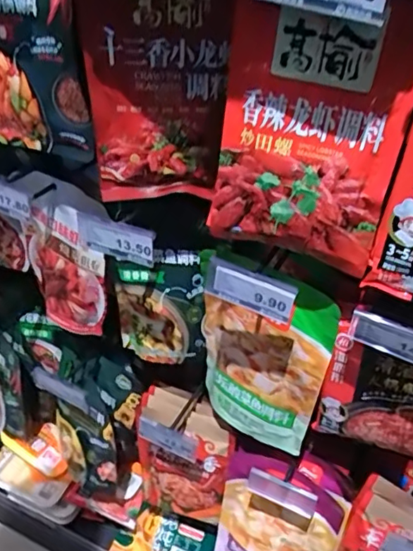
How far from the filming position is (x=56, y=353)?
114.3 cm

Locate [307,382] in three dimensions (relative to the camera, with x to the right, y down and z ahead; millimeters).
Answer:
(129, 136, 689)

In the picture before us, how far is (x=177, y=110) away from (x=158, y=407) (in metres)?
0.509

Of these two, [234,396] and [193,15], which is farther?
[234,396]

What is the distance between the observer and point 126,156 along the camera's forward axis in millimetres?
620

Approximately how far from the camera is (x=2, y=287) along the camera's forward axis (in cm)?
115.7

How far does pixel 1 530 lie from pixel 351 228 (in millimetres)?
1133

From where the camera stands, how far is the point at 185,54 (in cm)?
55.7

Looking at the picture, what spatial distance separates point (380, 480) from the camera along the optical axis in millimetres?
826

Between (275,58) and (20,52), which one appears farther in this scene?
(20,52)

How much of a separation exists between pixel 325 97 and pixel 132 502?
92.4 cm

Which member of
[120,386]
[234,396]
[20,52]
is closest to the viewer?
[20,52]

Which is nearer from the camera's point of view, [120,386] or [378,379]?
[378,379]

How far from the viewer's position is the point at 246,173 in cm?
52.6

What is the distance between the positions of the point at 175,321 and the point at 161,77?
361 millimetres

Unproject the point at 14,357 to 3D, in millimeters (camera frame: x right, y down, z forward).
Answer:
(-358, 153, 1027)

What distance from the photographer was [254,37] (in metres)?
0.490

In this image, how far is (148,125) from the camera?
23.24 inches

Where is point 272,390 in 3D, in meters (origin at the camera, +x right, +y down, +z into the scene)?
(0.089, 0.155, 0.730)

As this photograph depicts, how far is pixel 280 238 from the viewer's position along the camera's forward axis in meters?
0.547

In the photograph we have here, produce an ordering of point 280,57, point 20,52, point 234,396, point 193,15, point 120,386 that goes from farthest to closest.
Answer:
1. point 120,386
2. point 234,396
3. point 20,52
4. point 193,15
5. point 280,57

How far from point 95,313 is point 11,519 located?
695 mm

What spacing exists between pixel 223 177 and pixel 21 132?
26.6cm
